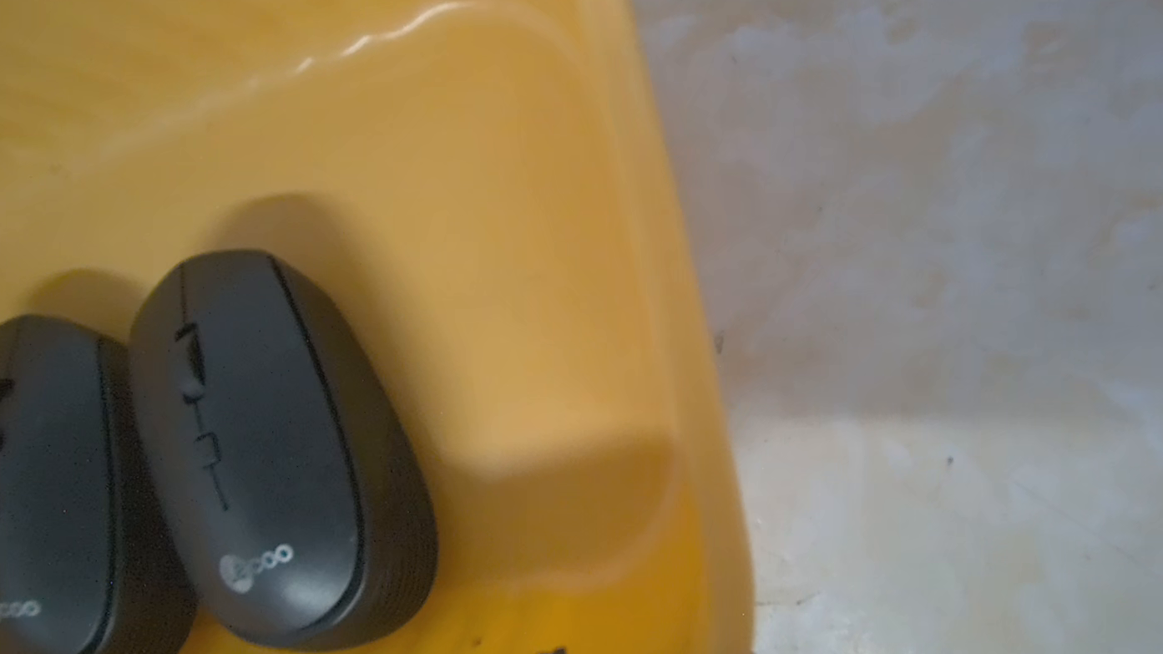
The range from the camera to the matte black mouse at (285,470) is 5 inches.
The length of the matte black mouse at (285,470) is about 4 inches.
